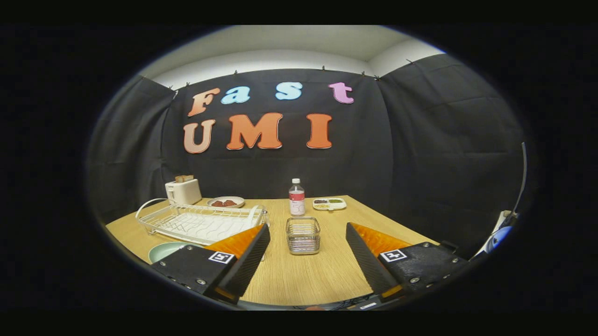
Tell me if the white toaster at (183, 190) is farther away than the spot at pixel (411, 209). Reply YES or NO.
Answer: NO
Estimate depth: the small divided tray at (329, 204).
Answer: 71 cm
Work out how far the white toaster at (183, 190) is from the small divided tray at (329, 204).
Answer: 72 cm
